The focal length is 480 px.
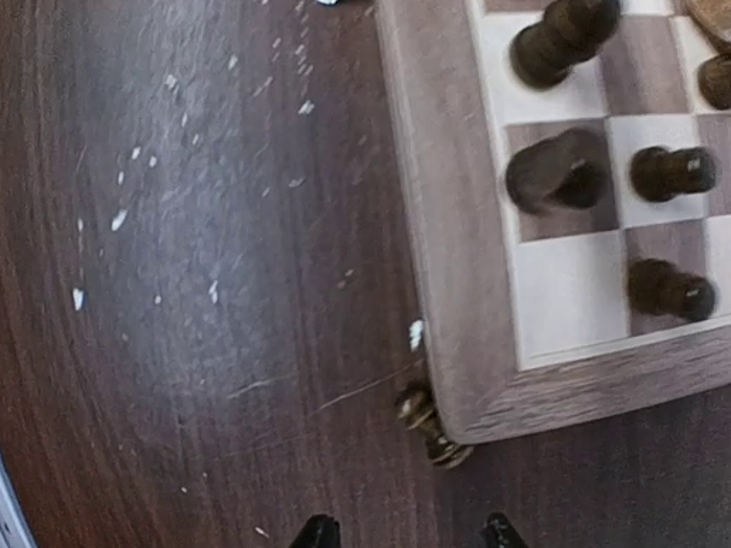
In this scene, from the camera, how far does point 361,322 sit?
0.481ft

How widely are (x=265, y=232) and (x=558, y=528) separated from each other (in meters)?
0.150

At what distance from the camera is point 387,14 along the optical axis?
0.373 ft

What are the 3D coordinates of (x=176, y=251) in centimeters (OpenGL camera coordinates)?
(-6.0, 0.7, -14.6)

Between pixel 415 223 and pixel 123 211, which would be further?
pixel 123 211

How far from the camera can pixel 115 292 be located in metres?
0.148

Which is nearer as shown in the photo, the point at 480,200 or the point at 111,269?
the point at 480,200

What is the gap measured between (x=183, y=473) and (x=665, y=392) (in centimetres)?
16.3

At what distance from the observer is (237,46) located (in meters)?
0.137

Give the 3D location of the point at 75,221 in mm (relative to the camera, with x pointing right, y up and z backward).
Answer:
(-100, 18, -146)

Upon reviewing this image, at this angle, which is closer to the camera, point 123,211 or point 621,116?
point 621,116

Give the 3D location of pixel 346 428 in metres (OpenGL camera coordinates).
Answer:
(-0.007, -0.050, -0.151)

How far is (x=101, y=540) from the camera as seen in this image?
163mm

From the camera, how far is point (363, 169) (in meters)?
0.141

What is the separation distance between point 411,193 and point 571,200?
47 mm

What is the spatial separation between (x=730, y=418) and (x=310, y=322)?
167 mm

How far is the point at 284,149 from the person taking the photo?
14.1 centimetres

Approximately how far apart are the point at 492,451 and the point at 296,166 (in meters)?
0.112

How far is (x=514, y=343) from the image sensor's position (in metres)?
0.121

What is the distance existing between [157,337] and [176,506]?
0.066 meters

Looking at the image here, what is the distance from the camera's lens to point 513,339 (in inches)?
4.76
